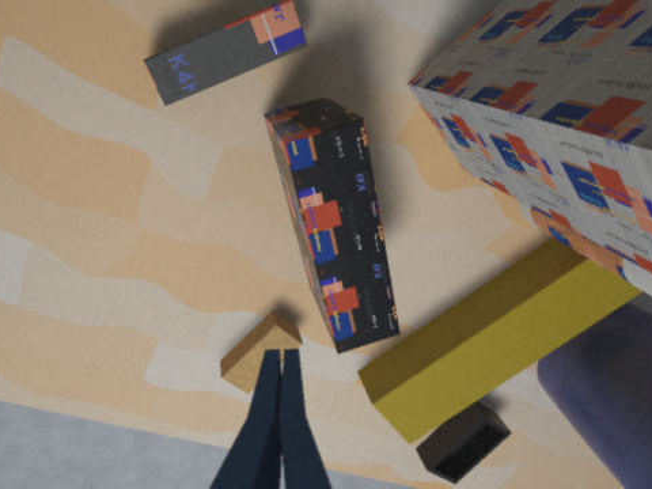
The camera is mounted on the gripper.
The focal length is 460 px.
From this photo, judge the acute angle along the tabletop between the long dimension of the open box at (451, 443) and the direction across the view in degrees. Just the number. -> 49
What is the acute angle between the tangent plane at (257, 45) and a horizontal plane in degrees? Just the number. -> 0
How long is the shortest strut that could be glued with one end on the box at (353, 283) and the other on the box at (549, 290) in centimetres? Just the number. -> 8.1
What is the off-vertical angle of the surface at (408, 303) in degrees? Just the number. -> 90
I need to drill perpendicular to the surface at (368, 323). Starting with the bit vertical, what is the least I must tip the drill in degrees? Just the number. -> 0
